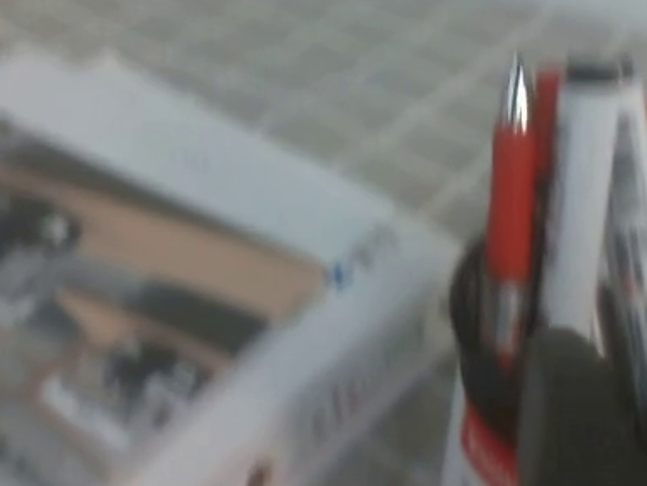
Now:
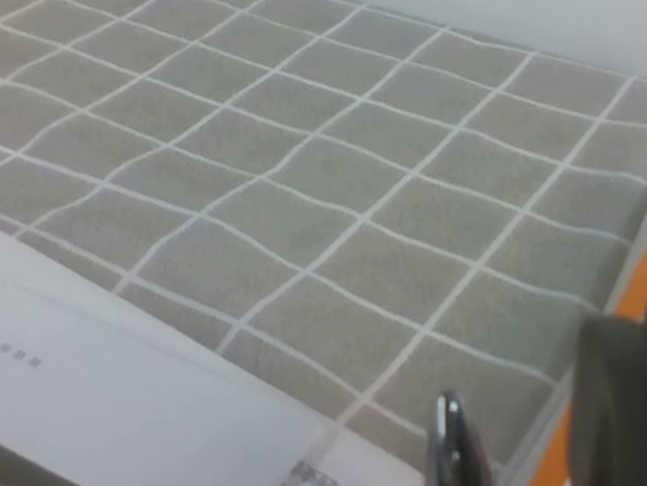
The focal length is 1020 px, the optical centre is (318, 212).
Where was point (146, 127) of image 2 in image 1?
[256, 37]
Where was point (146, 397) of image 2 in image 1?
[280, 186]
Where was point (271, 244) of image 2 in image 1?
[351, 119]
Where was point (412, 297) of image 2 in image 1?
[450, 158]
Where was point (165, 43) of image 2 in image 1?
out of view
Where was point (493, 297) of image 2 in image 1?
hidden
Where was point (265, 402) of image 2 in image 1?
[356, 195]
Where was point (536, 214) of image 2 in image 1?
hidden
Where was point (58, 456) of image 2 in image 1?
[227, 213]
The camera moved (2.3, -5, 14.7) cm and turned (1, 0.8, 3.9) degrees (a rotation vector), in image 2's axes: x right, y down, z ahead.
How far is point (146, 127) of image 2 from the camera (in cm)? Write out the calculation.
In image 1: (256, 37)
Lens distortion: small
Corrected for the turn = (256, 37) rotated by (-1, -0.8, -3.9) degrees = (231, 60)
Disparity in x = 231 - 146 = 85 px
Pixels from centre = 231 - 318 = -87 px
Depth = (focal length * move right - pixels from centre * move ahead) / disparity = (1020 * 2.3 - (-87) * 14.7) / 85 = (2346 - (-1278.9)) / 85 = 3624.9 / 85 = 42.6 cm
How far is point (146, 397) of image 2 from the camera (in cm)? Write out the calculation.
In image 1: (280, 186)
Lens distortion: small
Corrected for the turn = (280, 186) rotated by (-1, -0.8, -3.9) degrees = (265, 207)
Disparity in y = 207 - 397 = -190 px
Pixels from centre = 207 - 212 = -5 px
Depth = (focal length * move down - pixels from centre * move ahead) / disparity = (1020 * (-5) - (-5) * 14.7) / (-190) = (-5100 - (-73.5)) / (-190) = -5026.5 / (-190) = 26.5 cm
